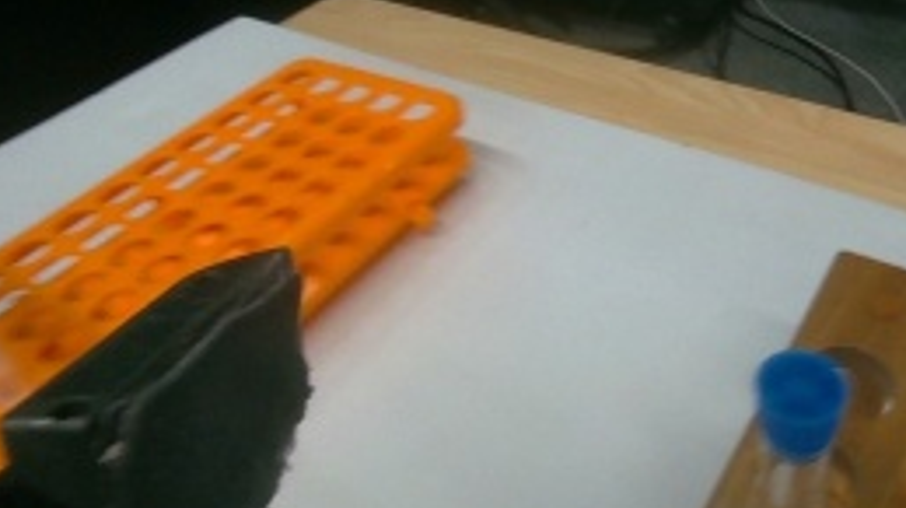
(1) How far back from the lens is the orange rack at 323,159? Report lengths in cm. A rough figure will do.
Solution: The orange rack at 323,159 sits about 35 cm away.
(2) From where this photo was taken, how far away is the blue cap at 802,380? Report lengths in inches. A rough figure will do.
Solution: I'd estimate 6 in.
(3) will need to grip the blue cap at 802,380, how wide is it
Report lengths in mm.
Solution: Maybe 15 mm.
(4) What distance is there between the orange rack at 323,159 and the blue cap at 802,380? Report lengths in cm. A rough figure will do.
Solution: 27 cm or so.
